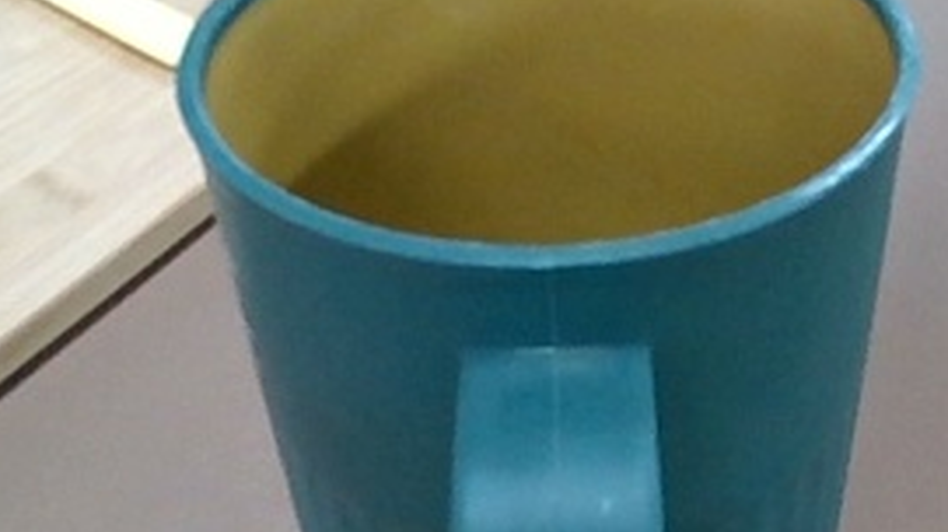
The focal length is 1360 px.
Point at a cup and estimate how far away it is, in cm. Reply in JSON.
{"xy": [550, 152], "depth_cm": 19.0}
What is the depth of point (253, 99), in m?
0.153
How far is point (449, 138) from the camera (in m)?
0.184
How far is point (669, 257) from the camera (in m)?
0.117
